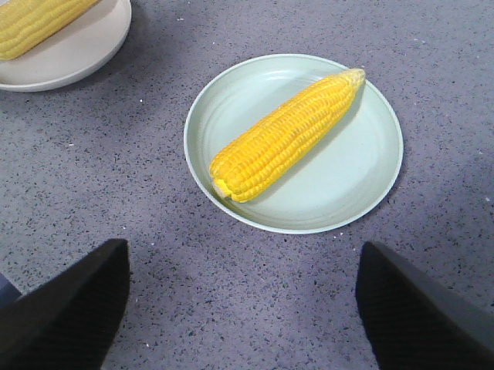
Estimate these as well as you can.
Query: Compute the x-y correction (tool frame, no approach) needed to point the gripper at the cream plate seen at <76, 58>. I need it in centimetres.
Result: 17 cm left, then 4 cm up.
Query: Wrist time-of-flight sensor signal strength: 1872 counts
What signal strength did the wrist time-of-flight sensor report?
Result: 1872 counts
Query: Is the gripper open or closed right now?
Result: Open
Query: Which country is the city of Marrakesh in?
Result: Marrakesh is in Morocco.
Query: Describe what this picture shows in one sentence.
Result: An ear of yellow corn lies on a pale green plate on a speckled grey surface, with part of another plate holding something yellow at the top left and two dark gripper fingers at the bottom.
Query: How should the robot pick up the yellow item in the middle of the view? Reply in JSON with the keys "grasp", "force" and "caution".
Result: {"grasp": "close the fingers across its narrow width, near the middle", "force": "gentle but firm", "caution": "avoid tipping or knocking the dish beneath it"}
